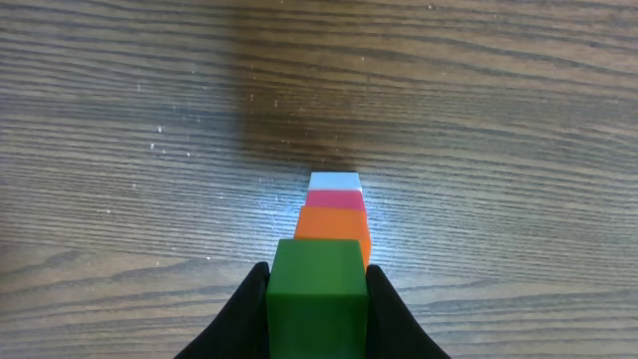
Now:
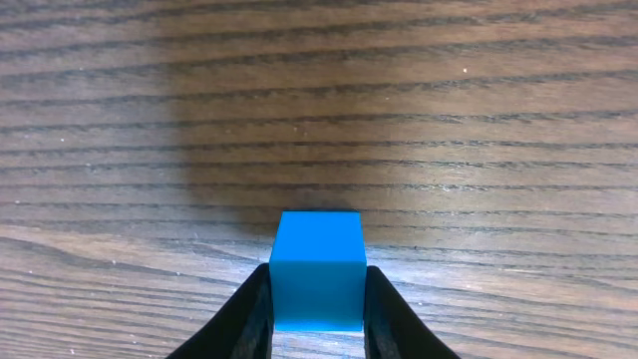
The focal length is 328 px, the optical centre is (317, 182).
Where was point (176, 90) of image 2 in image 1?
out of view
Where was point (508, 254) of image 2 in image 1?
out of view
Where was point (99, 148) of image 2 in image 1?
out of view
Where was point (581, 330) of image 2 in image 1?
[560, 32]
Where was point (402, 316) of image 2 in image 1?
on the gripper
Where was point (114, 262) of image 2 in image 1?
out of view
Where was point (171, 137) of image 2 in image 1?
out of view
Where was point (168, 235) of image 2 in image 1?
out of view
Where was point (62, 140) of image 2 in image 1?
out of view
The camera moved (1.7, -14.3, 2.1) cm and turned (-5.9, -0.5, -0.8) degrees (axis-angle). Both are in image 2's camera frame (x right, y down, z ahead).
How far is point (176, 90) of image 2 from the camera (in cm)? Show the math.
Same point in image 1: out of view, so can't triangulate
Estimated depth ≈ 9.8 cm
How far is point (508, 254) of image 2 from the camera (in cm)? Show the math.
Same point in image 1: out of view, so can't triangulate
Estimated depth ≈ 11.2 cm
